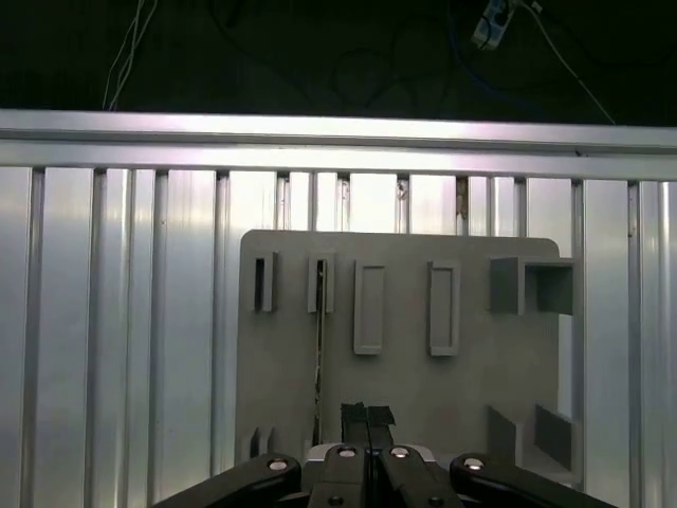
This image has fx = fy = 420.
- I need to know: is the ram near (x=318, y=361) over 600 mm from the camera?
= No
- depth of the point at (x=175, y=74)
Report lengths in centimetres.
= 111
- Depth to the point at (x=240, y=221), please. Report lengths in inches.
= 11
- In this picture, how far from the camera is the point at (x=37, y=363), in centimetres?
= 27
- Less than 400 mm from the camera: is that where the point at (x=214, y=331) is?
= Yes
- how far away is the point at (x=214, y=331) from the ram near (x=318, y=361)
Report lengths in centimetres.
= 7
